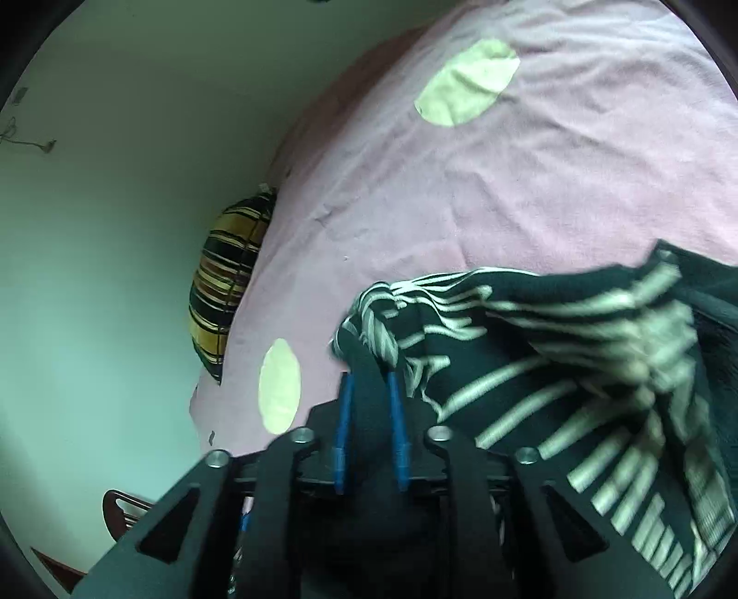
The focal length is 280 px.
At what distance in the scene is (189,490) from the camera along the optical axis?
4.9 cm

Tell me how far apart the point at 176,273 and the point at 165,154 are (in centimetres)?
36.6

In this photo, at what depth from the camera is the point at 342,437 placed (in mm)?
75

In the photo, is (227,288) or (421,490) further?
(227,288)

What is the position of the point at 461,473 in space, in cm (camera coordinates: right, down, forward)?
(2.2, 4.1, 5.8)

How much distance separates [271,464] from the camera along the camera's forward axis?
6.1 centimetres

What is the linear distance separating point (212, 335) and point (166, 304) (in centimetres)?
37.7

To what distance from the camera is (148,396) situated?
647 mm

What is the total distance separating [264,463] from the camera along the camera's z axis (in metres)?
0.062

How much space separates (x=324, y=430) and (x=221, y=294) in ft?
1.560

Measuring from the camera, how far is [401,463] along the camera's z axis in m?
0.066

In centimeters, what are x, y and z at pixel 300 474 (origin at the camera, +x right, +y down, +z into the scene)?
(-1.8, 4.3, 6.2)

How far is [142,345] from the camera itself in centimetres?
63.7

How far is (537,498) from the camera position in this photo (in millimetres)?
47

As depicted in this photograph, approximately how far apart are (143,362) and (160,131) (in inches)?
27.28

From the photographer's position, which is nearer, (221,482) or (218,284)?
(221,482)

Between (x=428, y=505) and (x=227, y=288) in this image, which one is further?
(x=227, y=288)
